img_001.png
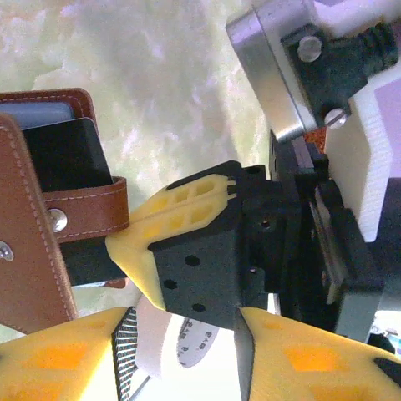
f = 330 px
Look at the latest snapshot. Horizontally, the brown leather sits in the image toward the left.
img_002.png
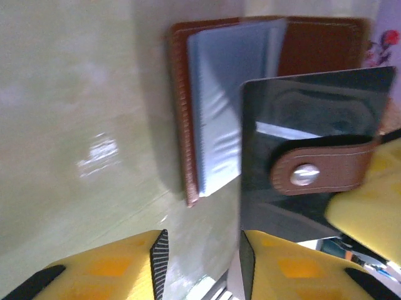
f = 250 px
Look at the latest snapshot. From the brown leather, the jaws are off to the left as seen in the photo.
